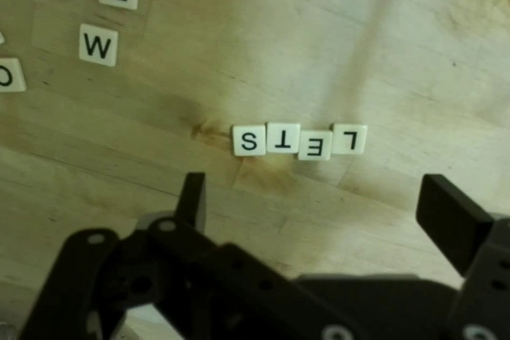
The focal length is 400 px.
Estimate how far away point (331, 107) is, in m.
0.221
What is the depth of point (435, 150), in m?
0.230
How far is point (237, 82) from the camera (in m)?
0.216
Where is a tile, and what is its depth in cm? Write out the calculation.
Position in the image: (96, 38)
Endpoints: (79, 41), (117, 49)
Size in pixels = sqrt((117 - 79)**2 + (49 - 41)**2) = 39 px
Real size ~ 2.0 cm
Distance from the camera = focal length * real size / size in pixels = 400 * 2.0 / 39 = 20.5 cm
